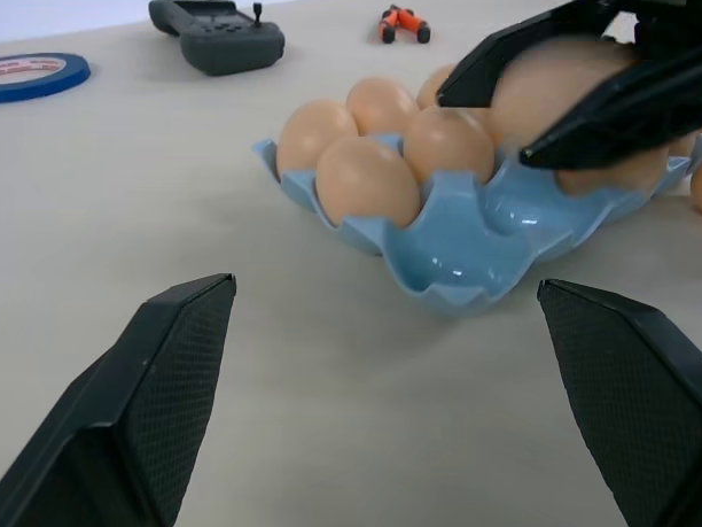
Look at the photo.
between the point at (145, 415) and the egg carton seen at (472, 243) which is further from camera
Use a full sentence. In this photo, of the point at (145, 415) and the egg carton seen at (472, 243), the more distant one is the egg carton seen at (472, 243).
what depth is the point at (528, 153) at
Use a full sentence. In camera coordinates, the point at (528, 153) has a depth of 0.154 meters.
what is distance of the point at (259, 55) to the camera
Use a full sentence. The point at (259, 55) is at a depth of 0.392 meters.
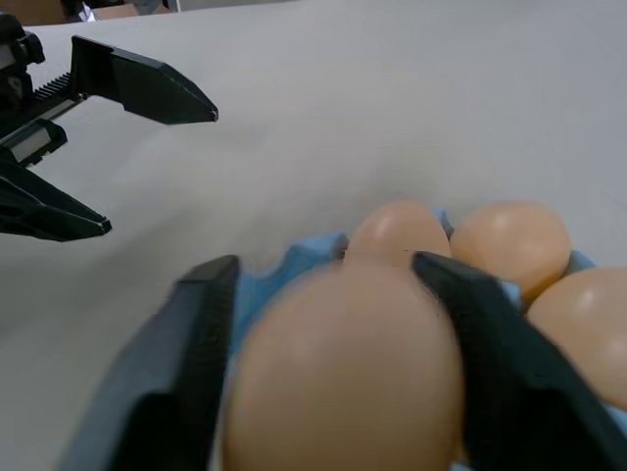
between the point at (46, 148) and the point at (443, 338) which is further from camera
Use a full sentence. In this photo, of the point at (46, 148) and the point at (443, 338), the more distant one is the point at (46, 148).
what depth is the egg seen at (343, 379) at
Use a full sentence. In camera coordinates, the egg seen at (343, 379) has a depth of 0.063 meters.
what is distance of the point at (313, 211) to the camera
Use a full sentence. The point at (313, 211) is at a depth of 0.208 meters.
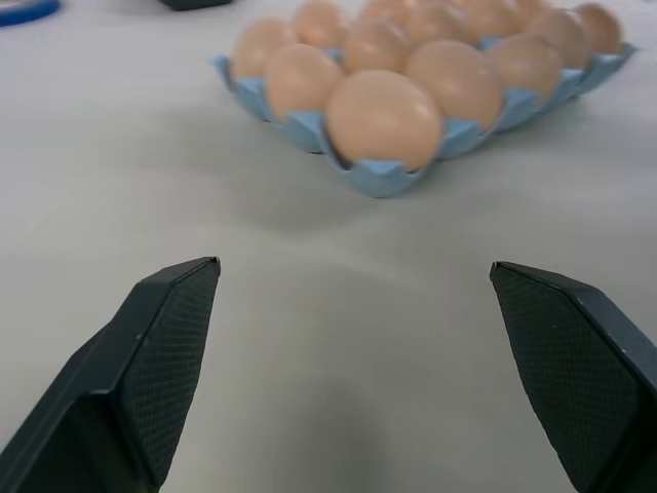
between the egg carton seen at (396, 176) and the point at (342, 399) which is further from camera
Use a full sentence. In this photo, of the egg carton seen at (396, 176) and the point at (342, 399), the more distant one is the egg carton seen at (396, 176).
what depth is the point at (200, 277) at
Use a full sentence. In camera coordinates, the point at (200, 277) has a depth of 0.088 meters.
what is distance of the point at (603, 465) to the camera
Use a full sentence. The point at (603, 465) is at a depth of 0.064 meters.
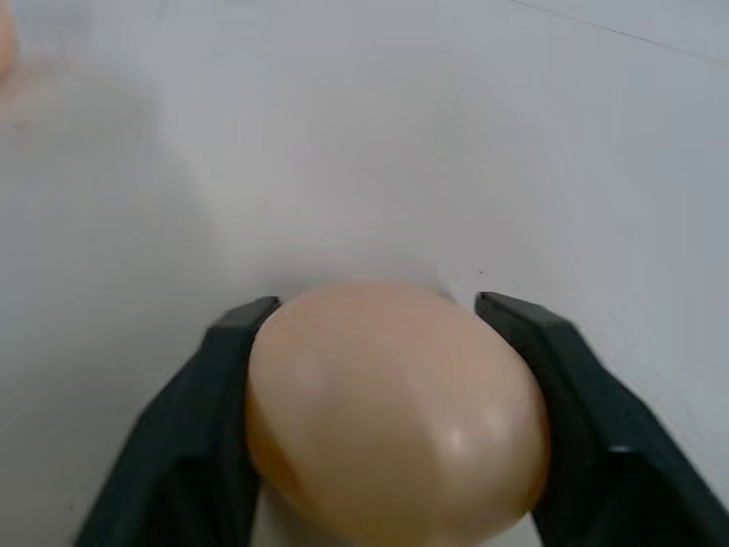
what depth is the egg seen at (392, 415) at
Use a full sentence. In camera coordinates, the egg seen at (392, 415) has a depth of 0.061 meters.
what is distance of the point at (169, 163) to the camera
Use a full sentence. The point at (169, 163) is at a depth of 0.140 meters.
